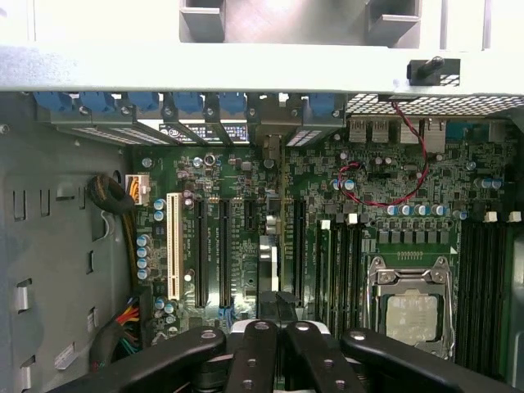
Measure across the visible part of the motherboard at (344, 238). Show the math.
True size ≈ 30.9 cm
Opposite edges: (138, 236), (506, 240)
Apparent size = √((506 − 138)² + (240 − 236)²) = 368 px
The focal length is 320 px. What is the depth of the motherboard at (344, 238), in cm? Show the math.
Distance from the camera = focal length × true size / apparent size = 320 × 30.9 / 368 = 26.9 cm
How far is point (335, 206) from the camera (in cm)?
26.4
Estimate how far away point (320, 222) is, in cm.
25.7
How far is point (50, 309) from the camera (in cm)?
16.8
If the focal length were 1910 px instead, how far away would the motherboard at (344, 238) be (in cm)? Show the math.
Distance from the camera = focal length × true size / apparent size = 1910 × 30.9 / 368 = 160.4 cm
